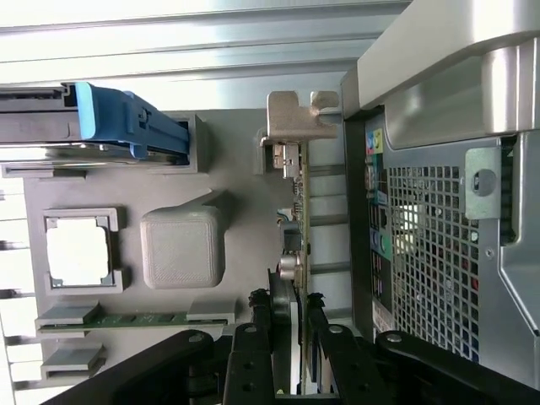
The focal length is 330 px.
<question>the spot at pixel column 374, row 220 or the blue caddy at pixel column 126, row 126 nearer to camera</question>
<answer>The blue caddy at pixel column 126, row 126.</answer>
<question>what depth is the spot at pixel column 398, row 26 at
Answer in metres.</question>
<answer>0.142 metres.</answer>
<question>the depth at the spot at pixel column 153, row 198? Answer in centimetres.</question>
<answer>25.6 centimetres.</answer>
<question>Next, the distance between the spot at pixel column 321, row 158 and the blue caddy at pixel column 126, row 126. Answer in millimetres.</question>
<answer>177 millimetres.</answer>
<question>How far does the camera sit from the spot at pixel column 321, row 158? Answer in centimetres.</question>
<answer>26.2 centimetres.</answer>
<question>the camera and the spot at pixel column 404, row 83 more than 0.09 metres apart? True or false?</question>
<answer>True.</answer>
